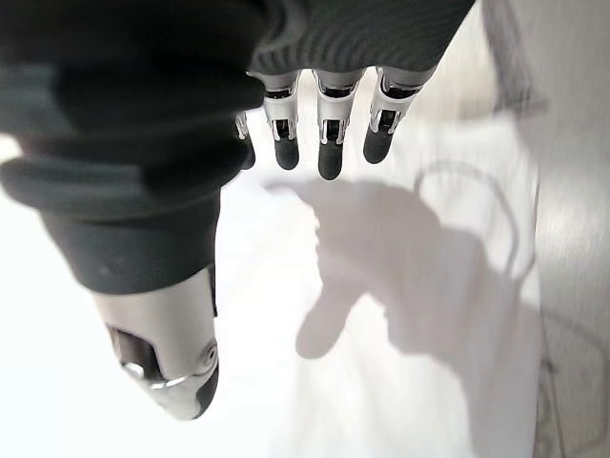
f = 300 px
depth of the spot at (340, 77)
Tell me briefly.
Roughly 127 millimeters.
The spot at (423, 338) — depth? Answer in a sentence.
The depth is 212 millimeters.
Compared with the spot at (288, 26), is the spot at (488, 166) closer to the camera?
no
